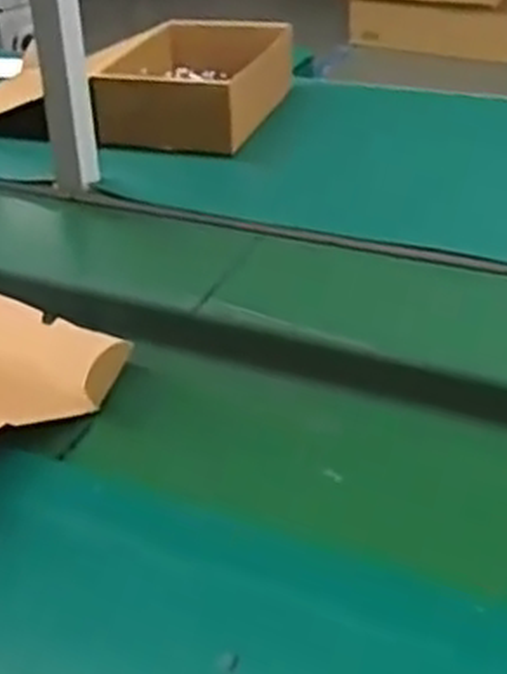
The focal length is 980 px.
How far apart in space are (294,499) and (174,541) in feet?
0.310

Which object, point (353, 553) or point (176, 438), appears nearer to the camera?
point (353, 553)

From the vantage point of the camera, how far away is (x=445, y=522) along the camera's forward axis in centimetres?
68.3

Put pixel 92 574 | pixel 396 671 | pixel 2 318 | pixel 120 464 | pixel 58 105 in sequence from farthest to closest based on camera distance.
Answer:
pixel 58 105 → pixel 2 318 → pixel 120 464 → pixel 92 574 → pixel 396 671

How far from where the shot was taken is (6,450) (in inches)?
28.19

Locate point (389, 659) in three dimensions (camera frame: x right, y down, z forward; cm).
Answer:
(7.8, 18.8, 59.1)

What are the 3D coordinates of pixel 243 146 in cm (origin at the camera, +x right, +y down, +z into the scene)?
(-1.3, -23.0, 119.0)

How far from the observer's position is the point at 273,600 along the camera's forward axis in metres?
0.632

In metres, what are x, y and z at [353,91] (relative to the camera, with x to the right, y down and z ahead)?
(0.122, -0.305, 1.233)

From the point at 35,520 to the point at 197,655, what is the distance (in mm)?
157

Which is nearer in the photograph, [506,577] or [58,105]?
[506,577]

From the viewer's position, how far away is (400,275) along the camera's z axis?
98.9 cm

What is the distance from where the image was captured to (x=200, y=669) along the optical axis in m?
0.584

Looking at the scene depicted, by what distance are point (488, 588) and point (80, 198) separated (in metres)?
0.671

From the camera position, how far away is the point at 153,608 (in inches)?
24.49

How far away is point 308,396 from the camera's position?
2.634ft

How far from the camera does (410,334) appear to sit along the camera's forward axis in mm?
998

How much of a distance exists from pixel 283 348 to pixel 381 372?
0.304ft

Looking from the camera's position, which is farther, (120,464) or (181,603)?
(120,464)

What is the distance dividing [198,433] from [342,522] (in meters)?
0.139

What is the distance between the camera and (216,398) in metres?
0.802

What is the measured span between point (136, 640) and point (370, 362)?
344 millimetres

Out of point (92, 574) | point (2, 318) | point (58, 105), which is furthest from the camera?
point (58, 105)
